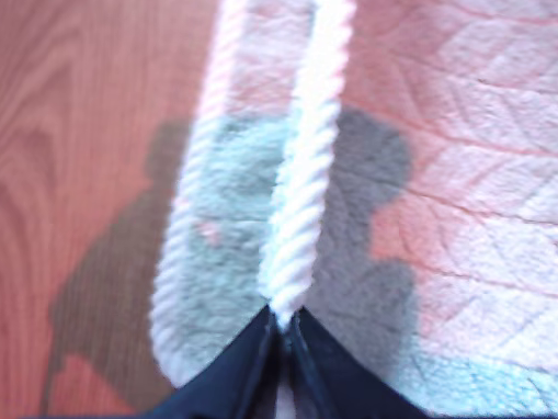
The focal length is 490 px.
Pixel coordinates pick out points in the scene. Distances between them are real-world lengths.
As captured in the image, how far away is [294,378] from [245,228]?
0.069 metres

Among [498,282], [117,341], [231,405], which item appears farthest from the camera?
[117,341]

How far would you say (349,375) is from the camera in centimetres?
9.2

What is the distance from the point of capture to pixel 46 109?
21.0cm

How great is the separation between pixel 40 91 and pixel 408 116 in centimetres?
15.4

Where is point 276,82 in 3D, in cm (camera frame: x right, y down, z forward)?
(-0.1, -4.5, 17.7)

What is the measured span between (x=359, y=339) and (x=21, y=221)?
0.148m

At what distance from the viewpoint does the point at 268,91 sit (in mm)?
177

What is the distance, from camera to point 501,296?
0.160 m

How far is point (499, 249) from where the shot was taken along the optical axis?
0.160 m

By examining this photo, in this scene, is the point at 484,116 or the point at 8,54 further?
the point at 8,54

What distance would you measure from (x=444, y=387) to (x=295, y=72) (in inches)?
4.56

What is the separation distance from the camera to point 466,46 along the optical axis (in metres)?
0.165

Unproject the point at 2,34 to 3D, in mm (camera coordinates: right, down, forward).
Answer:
(-123, -78, 219)

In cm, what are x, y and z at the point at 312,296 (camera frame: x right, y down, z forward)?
(1.1, 2.9, 16.2)

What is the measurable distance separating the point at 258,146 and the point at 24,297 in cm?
11.8

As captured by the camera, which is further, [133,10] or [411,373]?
[133,10]

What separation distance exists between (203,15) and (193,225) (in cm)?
8.4

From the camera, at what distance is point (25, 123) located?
21.2cm

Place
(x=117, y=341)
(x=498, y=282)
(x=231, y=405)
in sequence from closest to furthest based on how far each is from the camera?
(x=231, y=405)
(x=498, y=282)
(x=117, y=341)

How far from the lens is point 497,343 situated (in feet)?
0.521

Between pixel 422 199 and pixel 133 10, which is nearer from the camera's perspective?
pixel 422 199

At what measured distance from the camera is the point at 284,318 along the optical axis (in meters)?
0.118
